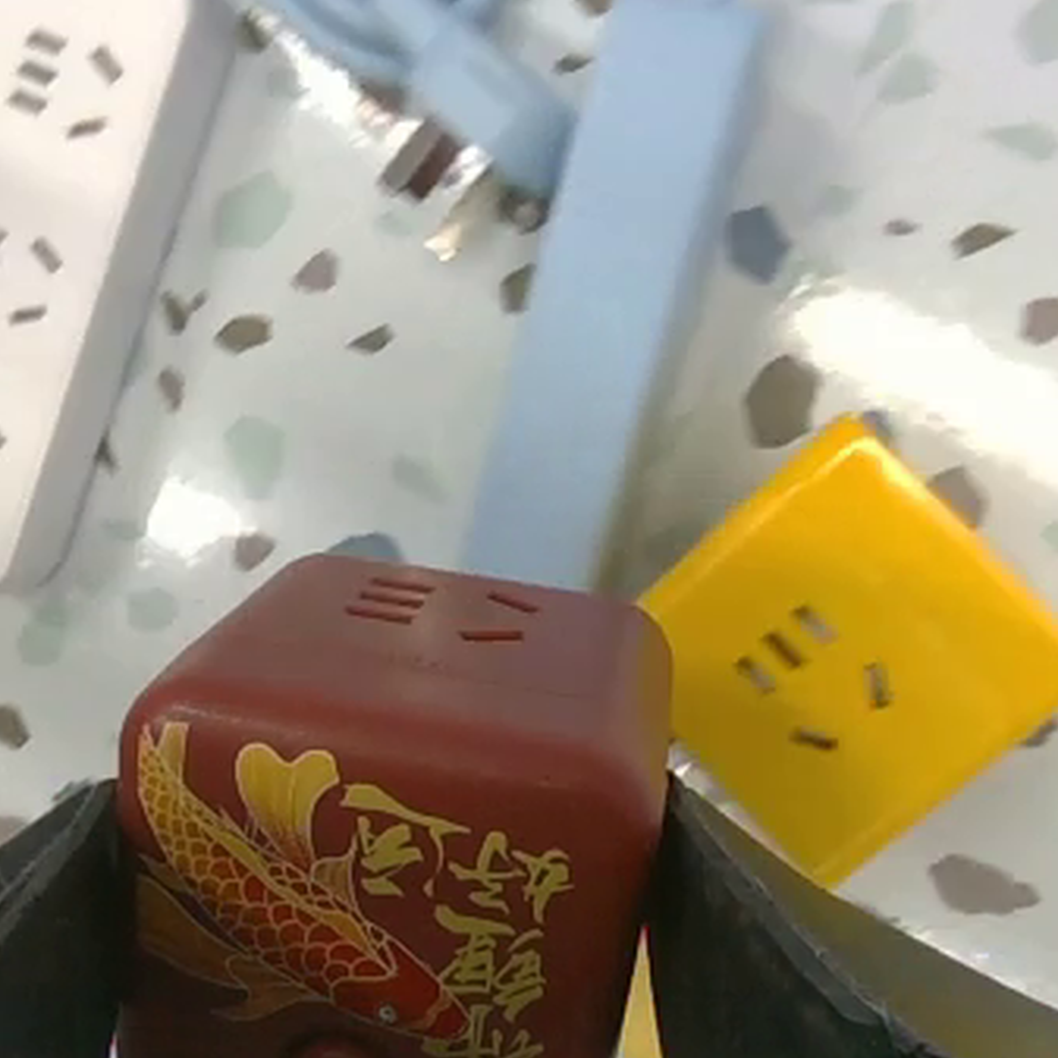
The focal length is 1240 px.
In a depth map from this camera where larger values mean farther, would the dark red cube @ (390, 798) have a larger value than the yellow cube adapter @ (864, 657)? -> No
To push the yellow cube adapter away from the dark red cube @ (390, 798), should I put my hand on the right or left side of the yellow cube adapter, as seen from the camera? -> Left
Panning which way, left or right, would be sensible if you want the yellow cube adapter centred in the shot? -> Right
